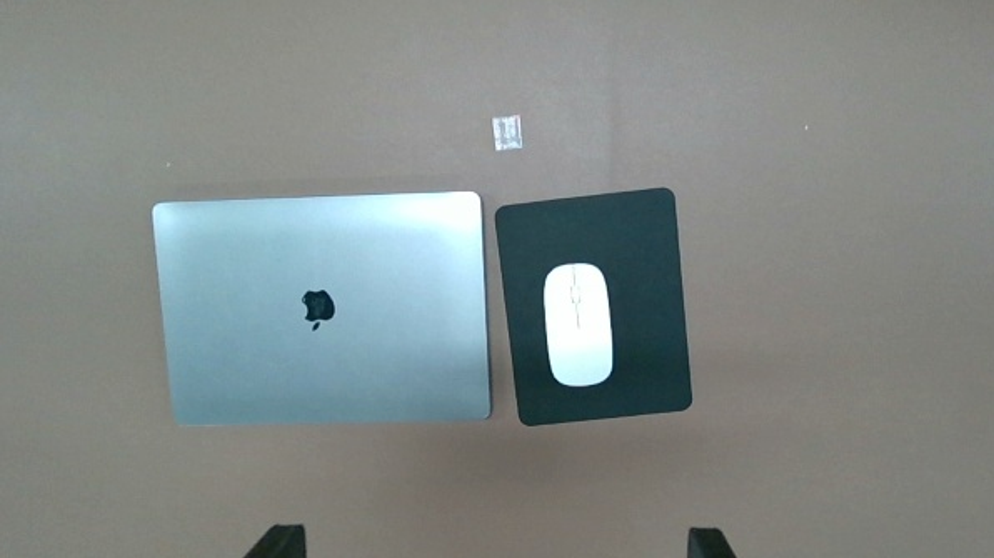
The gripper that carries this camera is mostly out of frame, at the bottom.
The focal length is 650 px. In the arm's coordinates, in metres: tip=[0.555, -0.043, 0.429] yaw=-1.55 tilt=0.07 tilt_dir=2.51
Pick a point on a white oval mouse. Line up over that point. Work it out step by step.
White oval mouse: at (576, 287)
Going straight down, the gripper lands at: (549, 297)
Offset right in the image ≈ 0.024 m
Offset up in the image ≈ 0.008 m
Image right, in the arm's axes = (cos(yaw), sin(yaw)) = (cos(-1.55), sin(-1.55)) = (0.021, -1.000)
Image up, in the arm's axes = (-sin(yaw), cos(yaw)) = (1.000, 0.021)
Move = offset right · image right + offset up · image up = 0.024 · (0.021, -1.000) + 0.008 · (1.000, 0.021) = (0.009, -0.024) m
Goal = tip + move = (0.555, -0.043) + (0.009, -0.024) = (0.564, -0.067) m
Length of the move = √(0.009² + (-0.024)²) = 0.026 m
Lined up before moving (within 0.02 m)? 0.026 ≥ 0.02, so no
